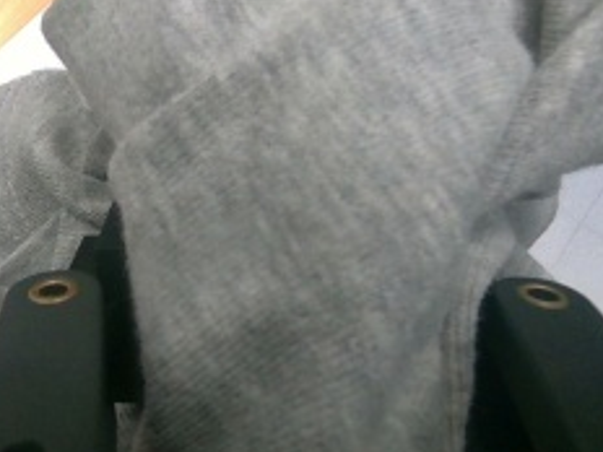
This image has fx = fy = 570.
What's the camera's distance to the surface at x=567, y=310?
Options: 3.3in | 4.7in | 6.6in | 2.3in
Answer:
3.3in
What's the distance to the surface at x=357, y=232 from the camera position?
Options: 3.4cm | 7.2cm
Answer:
7.2cm
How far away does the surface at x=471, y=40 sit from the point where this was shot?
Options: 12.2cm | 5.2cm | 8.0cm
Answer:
8.0cm
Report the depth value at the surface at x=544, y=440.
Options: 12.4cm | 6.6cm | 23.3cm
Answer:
6.6cm
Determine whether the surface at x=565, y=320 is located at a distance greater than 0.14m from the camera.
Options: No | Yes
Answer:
No
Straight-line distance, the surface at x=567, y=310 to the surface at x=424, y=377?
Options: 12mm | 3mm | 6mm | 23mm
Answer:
23mm
